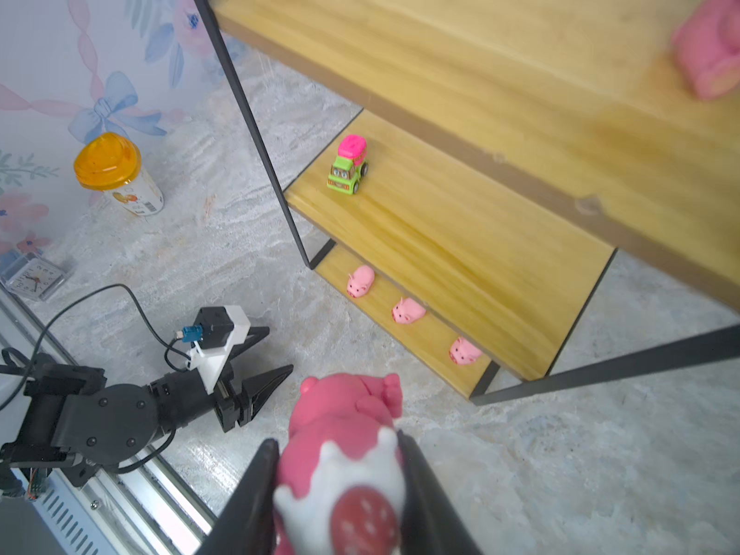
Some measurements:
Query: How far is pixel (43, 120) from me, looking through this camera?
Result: approximately 45.9 centimetres
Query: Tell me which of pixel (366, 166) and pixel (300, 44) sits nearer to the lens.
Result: pixel (300, 44)
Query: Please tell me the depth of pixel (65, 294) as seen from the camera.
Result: approximately 46.9 centimetres
